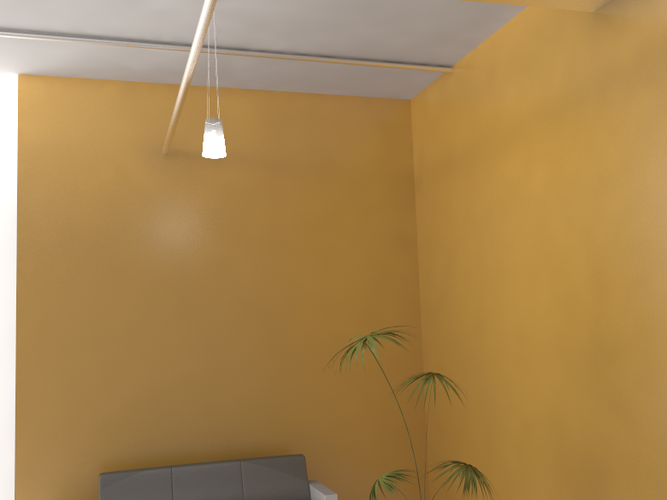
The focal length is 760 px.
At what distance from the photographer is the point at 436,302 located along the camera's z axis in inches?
309

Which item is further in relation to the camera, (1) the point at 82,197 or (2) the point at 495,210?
(1) the point at 82,197

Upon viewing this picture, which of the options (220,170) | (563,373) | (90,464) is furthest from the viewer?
(220,170)

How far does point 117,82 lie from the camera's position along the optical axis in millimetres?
7636

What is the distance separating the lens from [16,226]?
7.23 meters

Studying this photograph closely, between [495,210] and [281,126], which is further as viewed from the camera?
[281,126]

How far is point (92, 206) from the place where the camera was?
24.4 ft

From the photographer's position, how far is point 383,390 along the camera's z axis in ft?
26.4

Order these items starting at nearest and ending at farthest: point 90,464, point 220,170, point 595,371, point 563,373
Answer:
point 595,371 < point 563,373 < point 90,464 < point 220,170

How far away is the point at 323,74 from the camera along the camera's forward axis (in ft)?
25.0

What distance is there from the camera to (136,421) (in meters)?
7.32

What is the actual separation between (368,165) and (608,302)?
3.74 metres

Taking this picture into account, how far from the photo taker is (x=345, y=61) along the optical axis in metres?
7.14

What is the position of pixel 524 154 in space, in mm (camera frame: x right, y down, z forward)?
(1569, -786, 6157)

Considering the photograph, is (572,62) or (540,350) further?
(540,350)

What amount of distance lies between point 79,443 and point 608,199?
17.0 feet

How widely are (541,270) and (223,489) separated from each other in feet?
11.6

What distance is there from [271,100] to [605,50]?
388 cm

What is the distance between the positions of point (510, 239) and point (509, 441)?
67.9 inches

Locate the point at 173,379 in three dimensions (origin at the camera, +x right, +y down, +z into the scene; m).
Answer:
(-1.56, 1.26, 7.46)

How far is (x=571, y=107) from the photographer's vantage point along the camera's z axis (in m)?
5.52

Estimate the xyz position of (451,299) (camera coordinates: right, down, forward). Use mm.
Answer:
(1180, 494, 7501)

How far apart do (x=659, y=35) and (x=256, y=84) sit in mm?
4308
